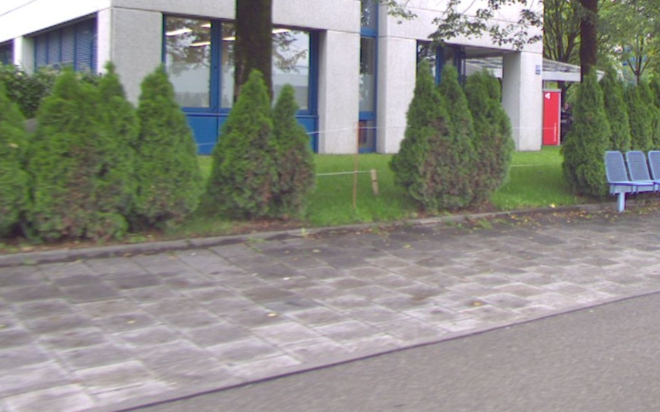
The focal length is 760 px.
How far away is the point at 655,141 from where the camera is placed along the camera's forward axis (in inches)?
418

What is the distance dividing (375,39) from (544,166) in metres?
6.99

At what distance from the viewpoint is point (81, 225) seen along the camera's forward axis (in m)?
6.46

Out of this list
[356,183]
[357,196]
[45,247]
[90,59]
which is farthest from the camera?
[90,59]

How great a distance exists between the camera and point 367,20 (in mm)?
18612

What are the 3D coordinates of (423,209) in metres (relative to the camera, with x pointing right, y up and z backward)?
(1.07, -0.04, -8.52)

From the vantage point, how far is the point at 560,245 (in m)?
7.52

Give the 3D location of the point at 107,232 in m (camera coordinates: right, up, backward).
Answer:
(-1.87, -0.20, -6.73)

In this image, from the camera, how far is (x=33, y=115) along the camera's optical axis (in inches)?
252

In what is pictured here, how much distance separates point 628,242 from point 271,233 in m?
3.71

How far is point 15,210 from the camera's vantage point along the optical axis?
6217mm

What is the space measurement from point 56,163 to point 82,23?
12.2 metres

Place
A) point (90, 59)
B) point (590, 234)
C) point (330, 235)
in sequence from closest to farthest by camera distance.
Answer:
point (330, 235) → point (590, 234) → point (90, 59)

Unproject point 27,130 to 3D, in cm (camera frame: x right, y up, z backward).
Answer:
(-239, 59, -624)

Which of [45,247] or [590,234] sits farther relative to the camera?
[590,234]

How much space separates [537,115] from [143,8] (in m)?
11.9

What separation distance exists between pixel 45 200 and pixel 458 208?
4540 mm

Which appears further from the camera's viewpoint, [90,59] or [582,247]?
[90,59]

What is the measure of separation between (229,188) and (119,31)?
8828 mm

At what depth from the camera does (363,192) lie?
29.2 ft

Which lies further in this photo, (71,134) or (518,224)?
(518,224)

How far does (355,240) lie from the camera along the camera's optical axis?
732 centimetres

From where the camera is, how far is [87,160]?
6388 millimetres
